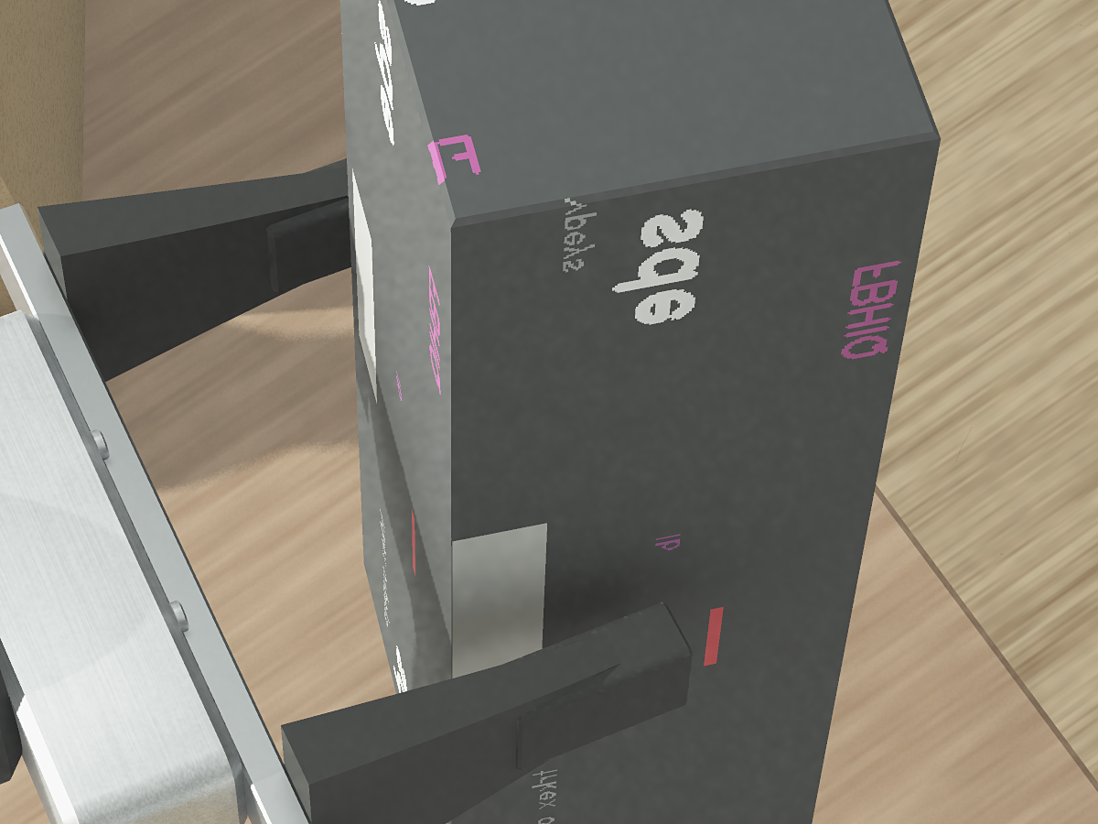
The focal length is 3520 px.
Tell me how far into the scene point (1095, 265) sits, measured from the camera. [mm] Roughly is fine.
1923

Range to point (300, 122), in mm? Roughly is fine.
982

What is the distance between point (414, 654) and point (83, 81), measured point to point, in mm? Roughly is fine.
411

Report the depth value at point (504, 677). [mm] Roughly is fine.
529

How far away from the viewer does point (876, 715) sit, in mm? Roughly is fine.
936

Calculate the distance from point (876, 715) to point (504, 677). [mm] Roughly is fine.
419

Measure the straight-line distance from point (1095, 265) to point (300, 122). [mm] Roughly is fine.
1010

Next: point (882, 312) or point (414, 654), which is closer to the camera?
point (882, 312)

